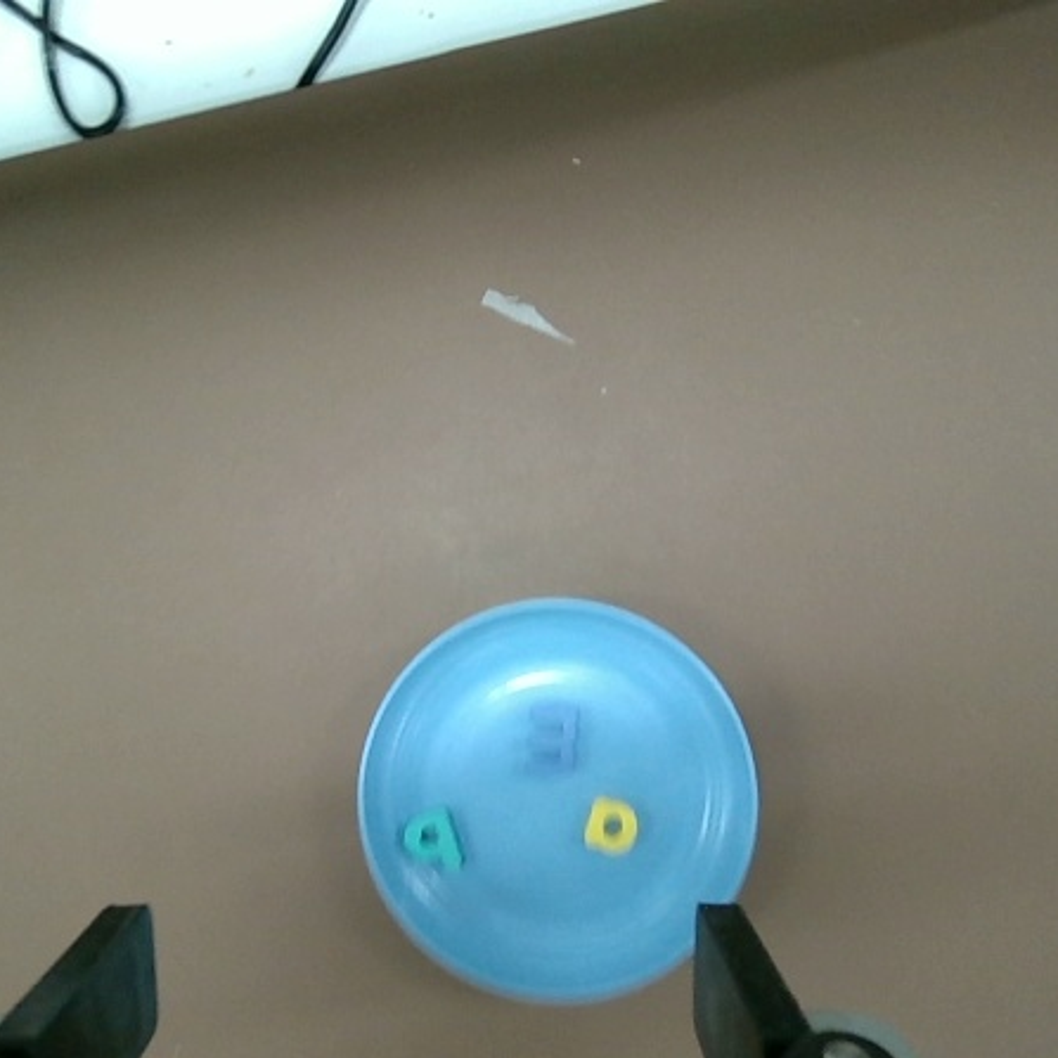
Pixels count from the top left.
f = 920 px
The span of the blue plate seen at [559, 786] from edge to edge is 196 millimeters.
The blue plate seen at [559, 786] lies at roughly 472 millimeters from the camera.
